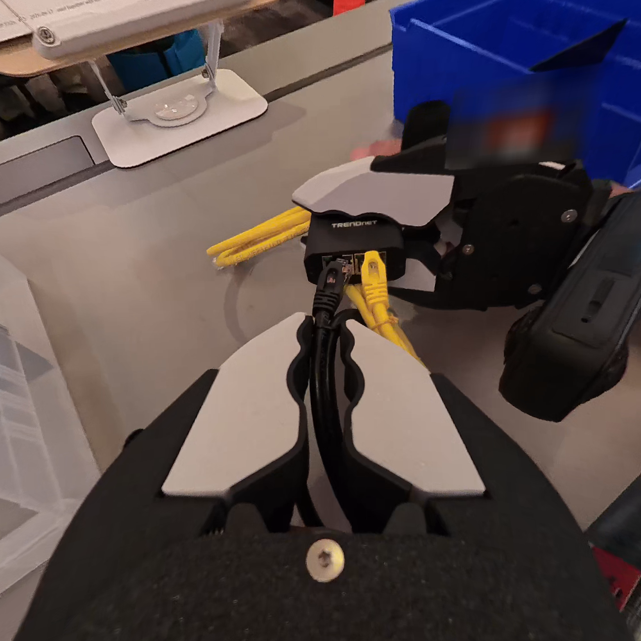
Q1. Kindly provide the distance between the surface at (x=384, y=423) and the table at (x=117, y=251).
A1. 371 mm.

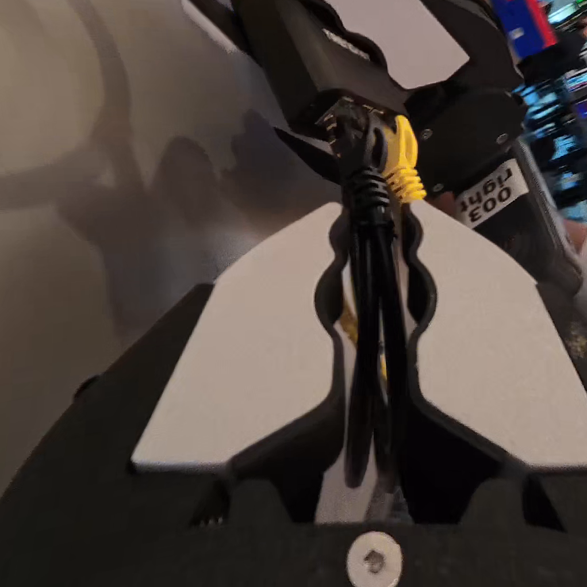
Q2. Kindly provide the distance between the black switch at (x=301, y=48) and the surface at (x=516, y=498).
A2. 120 mm.

